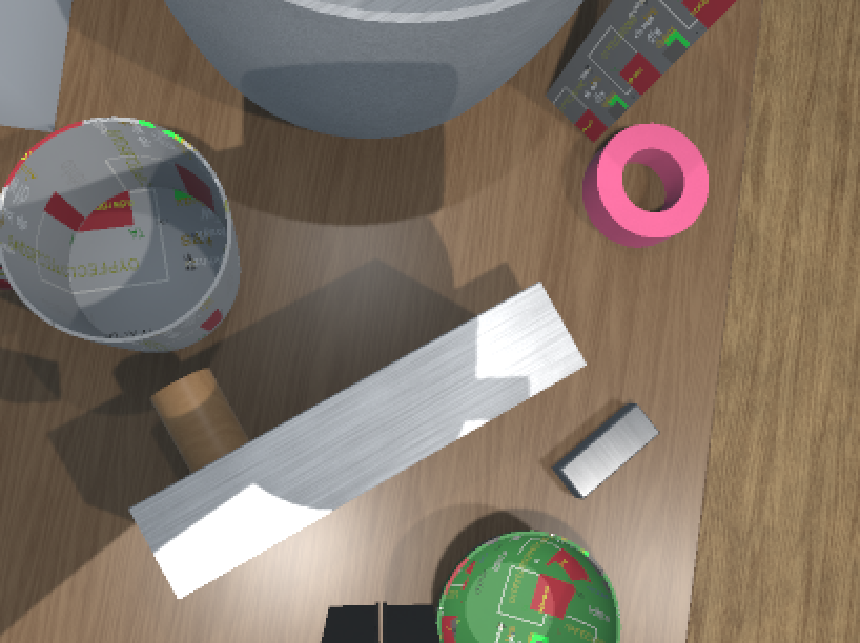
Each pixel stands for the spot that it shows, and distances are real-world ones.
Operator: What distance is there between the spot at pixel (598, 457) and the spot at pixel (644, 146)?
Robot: 15.4 centimetres
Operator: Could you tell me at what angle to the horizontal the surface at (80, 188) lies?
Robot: 87 deg
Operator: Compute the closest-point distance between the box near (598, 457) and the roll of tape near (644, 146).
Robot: 8.1 centimetres
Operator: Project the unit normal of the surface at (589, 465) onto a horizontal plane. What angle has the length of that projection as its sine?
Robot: 1 deg
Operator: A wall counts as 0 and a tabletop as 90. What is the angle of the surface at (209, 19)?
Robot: 4 deg
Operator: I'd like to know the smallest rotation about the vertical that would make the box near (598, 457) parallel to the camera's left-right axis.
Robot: 39 deg
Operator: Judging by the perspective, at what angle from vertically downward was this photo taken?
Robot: 13 deg
